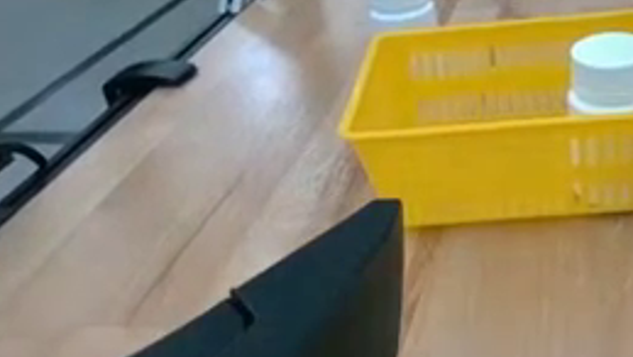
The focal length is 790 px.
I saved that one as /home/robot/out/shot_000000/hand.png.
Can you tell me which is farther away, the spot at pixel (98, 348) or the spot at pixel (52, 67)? The spot at pixel (52, 67)
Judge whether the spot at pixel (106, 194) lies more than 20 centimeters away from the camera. Yes
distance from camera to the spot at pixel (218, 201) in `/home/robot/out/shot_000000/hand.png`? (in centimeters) Roughly 42.6 centimeters
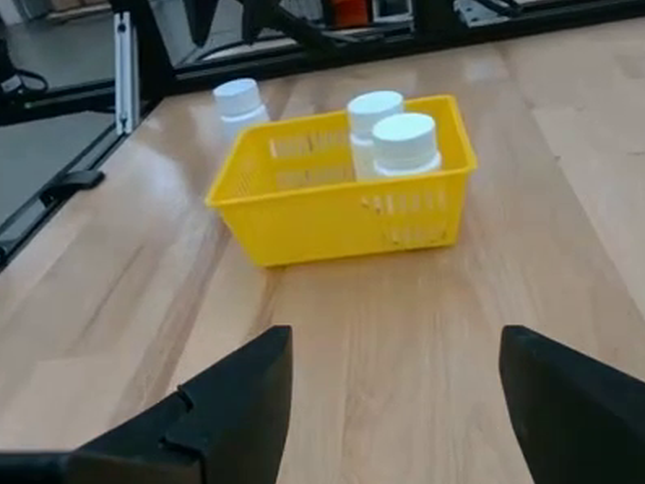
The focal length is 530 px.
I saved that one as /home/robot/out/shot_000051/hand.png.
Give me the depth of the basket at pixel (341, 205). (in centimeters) Roughly 29.9 centimeters
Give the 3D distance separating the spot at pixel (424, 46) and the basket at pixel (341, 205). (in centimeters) Roughly 41.2 centimeters
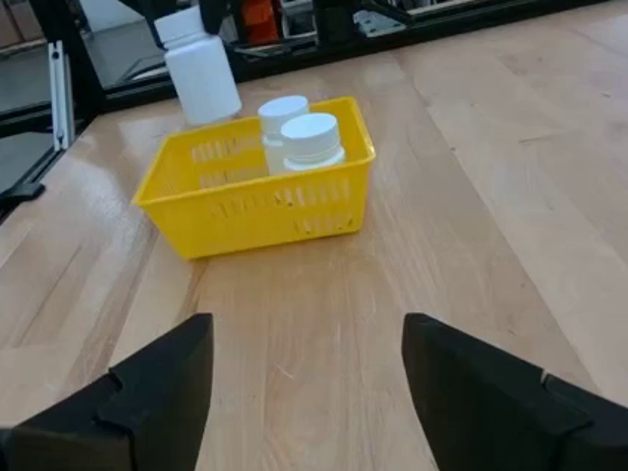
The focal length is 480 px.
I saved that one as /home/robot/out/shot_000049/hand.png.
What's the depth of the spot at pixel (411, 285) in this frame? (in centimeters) Roughly 27.9 centimeters
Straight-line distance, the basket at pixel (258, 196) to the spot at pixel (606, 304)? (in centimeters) Roughly 19.1 centimeters
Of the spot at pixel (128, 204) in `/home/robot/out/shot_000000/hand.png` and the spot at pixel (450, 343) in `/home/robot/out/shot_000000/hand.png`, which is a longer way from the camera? The spot at pixel (128, 204) in `/home/robot/out/shot_000000/hand.png`
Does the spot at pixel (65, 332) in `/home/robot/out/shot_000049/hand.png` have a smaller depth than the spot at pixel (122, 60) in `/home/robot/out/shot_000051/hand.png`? Yes
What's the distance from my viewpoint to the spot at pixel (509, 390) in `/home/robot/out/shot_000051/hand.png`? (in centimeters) Roughly 9.8 centimeters
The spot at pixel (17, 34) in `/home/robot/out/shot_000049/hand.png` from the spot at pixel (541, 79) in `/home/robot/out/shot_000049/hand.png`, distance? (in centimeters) Roughly 535.0 centimeters
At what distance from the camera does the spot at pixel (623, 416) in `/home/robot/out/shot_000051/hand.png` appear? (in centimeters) Roughly 6.4 centimeters
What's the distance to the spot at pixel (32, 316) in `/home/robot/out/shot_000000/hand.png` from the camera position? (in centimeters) Roughly 38.1 centimeters
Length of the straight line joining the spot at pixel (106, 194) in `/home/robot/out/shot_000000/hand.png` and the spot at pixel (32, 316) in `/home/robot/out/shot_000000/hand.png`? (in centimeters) Roughly 9.4 centimeters
